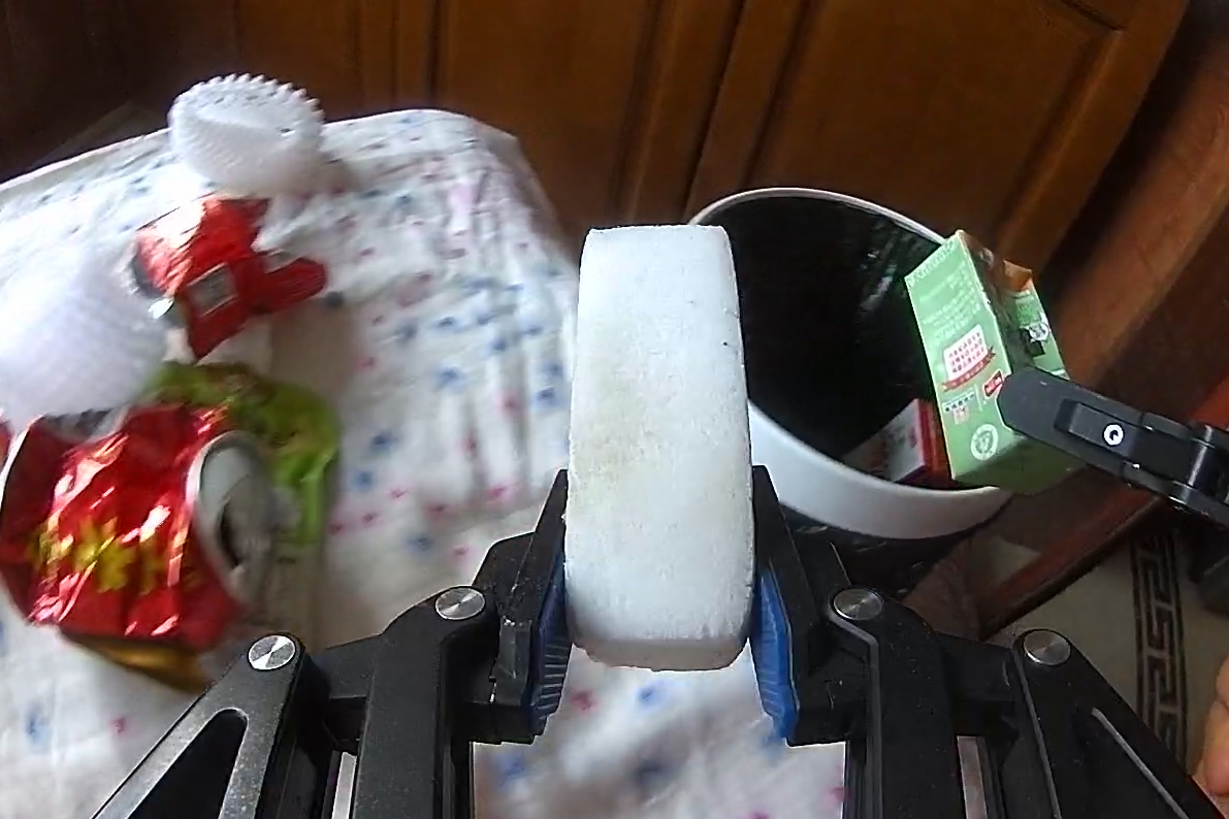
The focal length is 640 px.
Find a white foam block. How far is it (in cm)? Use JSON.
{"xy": [660, 520], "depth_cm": 9.3}
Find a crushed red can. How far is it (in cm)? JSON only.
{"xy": [196, 259], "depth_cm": 19.2}
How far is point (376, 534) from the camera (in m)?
0.184
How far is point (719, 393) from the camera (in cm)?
10.6
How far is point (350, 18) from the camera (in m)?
0.756
